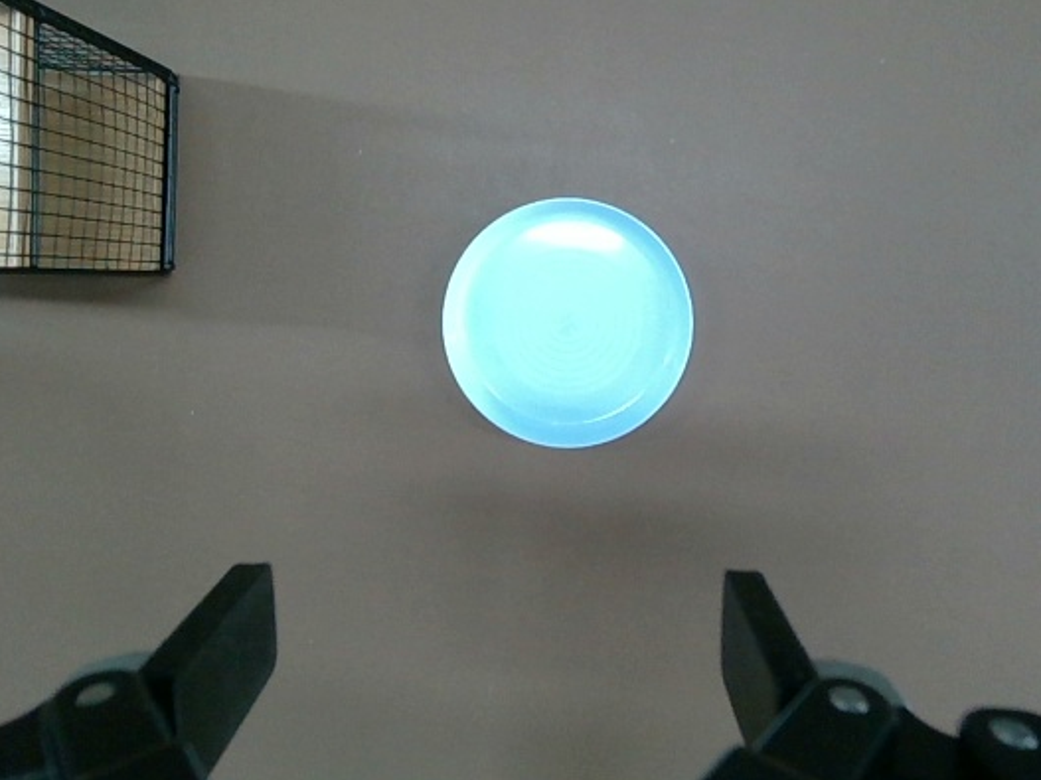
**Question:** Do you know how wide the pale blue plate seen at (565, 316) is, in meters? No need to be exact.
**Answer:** 0.19 m

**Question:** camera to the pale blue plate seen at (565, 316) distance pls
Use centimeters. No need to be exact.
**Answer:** 58 cm

